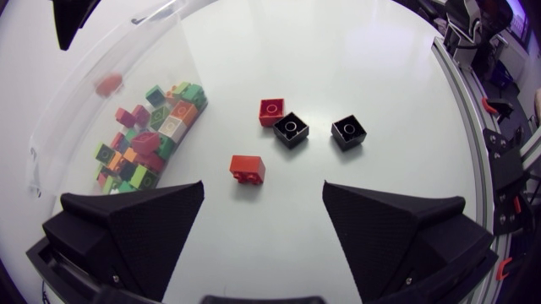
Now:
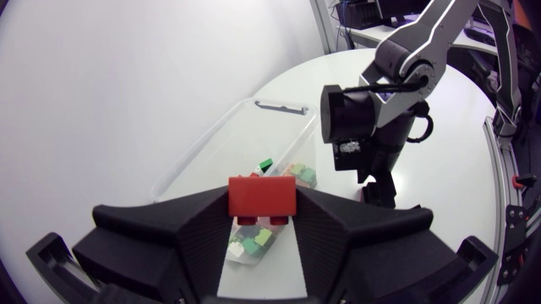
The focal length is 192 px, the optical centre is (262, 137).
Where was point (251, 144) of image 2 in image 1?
[132, 71]
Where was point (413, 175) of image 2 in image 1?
[339, 84]
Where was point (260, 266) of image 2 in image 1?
hidden
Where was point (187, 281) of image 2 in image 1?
on the gripper
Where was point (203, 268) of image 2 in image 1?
on the gripper
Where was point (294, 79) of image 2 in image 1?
[205, 15]
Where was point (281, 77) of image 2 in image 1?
[193, 15]
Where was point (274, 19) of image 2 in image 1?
out of view
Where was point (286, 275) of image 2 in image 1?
hidden
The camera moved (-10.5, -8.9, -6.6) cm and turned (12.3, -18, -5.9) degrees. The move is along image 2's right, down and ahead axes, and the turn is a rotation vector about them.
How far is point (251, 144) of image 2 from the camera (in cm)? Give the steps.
In image 1: (132, 71)
Lens distortion: too large to triangulate
Estimated depth ~ 42.7 cm
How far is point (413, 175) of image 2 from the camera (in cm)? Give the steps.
In image 1: (339, 84)
Lens distortion: too large to triangulate
Estimated depth ~ 30.1 cm
